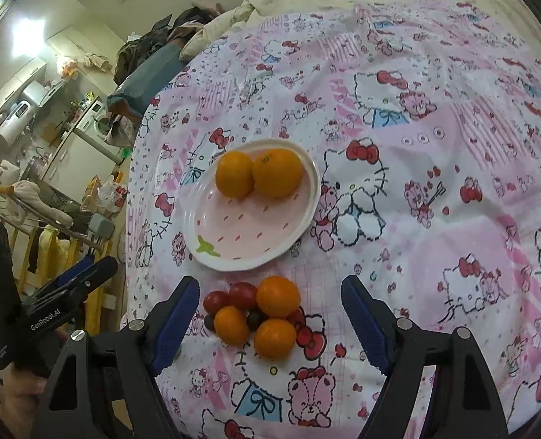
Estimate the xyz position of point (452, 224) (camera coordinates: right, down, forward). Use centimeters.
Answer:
(18.1, 0.5, 17.1)

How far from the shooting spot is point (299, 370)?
17.5cm

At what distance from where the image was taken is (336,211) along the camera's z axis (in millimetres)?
230

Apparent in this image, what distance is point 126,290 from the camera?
122.2 centimetres

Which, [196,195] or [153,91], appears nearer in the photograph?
[196,195]

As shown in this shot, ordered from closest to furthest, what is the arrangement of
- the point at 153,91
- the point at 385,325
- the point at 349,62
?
the point at 385,325 → the point at 349,62 → the point at 153,91

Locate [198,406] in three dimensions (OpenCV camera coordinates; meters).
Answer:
(-0.084, 0.217, 0.185)

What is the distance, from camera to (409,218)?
20.0 cm

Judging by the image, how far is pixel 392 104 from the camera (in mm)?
250

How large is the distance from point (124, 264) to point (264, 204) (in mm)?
1450

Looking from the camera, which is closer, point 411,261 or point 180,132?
point 411,261

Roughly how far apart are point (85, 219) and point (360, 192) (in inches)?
93.78

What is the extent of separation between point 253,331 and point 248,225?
0.134m

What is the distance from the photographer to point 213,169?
34.2 cm

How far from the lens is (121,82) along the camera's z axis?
706mm

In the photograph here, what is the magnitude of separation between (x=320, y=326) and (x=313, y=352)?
27 mm

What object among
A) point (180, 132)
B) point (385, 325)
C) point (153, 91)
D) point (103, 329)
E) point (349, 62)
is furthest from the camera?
point (103, 329)

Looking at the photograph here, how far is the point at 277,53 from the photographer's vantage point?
17.93 inches

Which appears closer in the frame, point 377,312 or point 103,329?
point 377,312

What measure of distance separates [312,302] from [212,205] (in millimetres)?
205

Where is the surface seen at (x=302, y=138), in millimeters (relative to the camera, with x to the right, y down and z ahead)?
(46, -118, 311)

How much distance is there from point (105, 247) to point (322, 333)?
1.575 meters

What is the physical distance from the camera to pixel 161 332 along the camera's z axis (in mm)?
70
